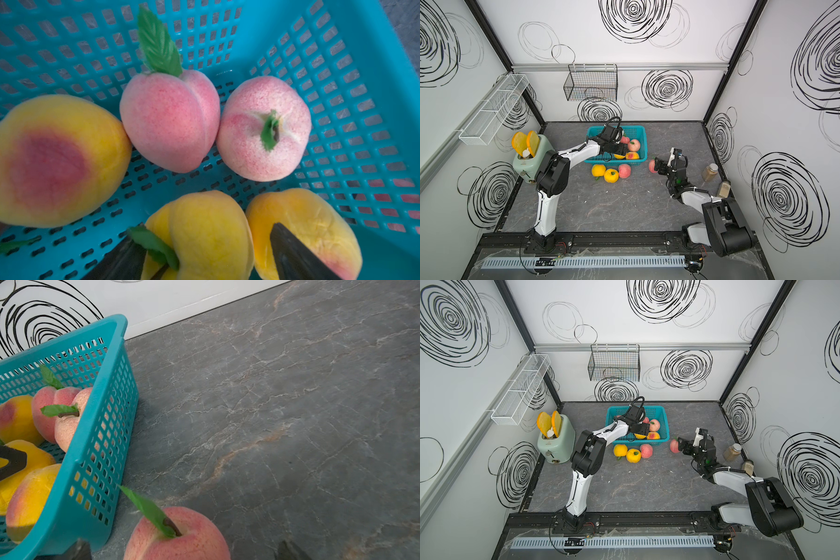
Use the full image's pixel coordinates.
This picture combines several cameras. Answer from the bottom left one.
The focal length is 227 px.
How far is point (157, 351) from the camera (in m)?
0.407
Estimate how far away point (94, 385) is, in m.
0.205
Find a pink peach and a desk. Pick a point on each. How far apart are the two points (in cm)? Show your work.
Pink peach: at (174, 559), depth ~ 13.0 cm
Desk: at (323, 404), depth ~ 22.8 cm
Gap in the image plane ~ 16.6 cm
Depth gap = 22.8 - 13.0 = 9.8 cm
Distance = sqrt(gap in the image plane**2 + depth gap**2) = sqrt(16.6**2 + 9.8**2) = 19.3 cm
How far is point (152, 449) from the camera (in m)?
0.275
